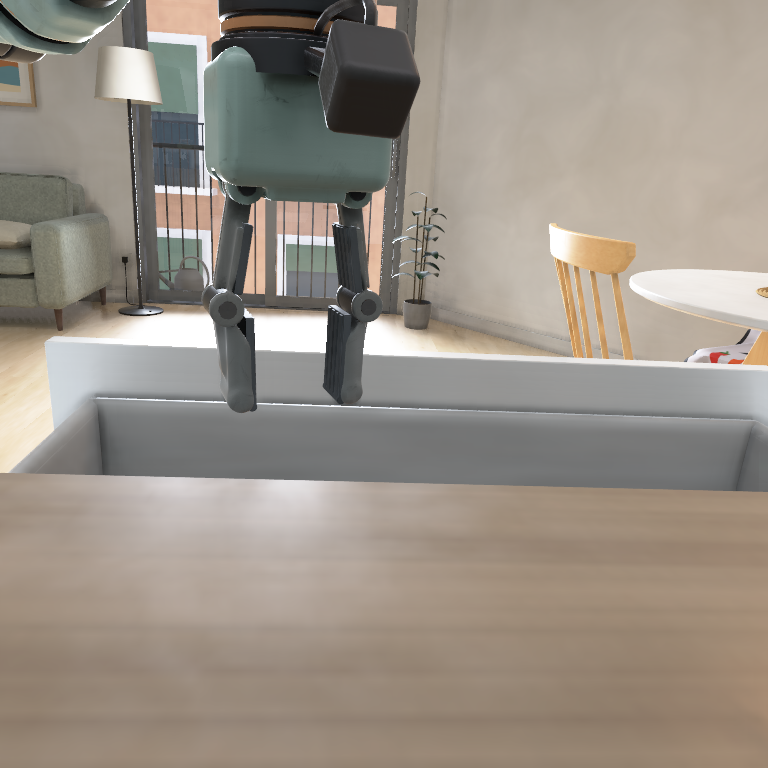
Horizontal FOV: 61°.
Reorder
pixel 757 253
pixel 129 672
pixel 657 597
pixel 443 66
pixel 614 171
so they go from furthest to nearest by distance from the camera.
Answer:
1. pixel 443 66
2. pixel 614 171
3. pixel 757 253
4. pixel 657 597
5. pixel 129 672

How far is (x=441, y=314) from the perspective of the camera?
178.00 inches

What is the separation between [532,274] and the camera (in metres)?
3.936

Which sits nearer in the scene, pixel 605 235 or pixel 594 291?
pixel 594 291

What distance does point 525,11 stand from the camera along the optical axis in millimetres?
3673

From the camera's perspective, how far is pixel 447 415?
20.80 inches

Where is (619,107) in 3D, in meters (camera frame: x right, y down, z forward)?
(1.220, -1.433, 3.375)

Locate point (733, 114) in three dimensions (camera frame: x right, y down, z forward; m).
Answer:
(1.606, -1.239, 2.993)

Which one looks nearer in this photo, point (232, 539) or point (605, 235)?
point (232, 539)

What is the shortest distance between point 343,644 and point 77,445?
0.406 meters

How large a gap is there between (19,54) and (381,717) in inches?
19.76

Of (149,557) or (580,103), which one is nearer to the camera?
(149,557)

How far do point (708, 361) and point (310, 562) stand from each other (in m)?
2.356

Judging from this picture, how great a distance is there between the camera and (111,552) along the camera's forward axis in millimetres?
147

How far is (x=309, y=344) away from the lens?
375.7 cm

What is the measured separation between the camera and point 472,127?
407.5 centimetres

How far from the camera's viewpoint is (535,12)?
3629mm

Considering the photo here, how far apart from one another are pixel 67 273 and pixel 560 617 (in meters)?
3.986

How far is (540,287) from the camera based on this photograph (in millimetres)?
3910

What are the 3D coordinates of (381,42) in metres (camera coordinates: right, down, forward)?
(-0.001, -0.098, 0.186)

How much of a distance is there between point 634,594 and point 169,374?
0.436m

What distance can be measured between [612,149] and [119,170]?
9.964ft

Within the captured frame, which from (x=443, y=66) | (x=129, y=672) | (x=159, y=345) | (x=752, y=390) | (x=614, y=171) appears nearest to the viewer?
(x=129, y=672)
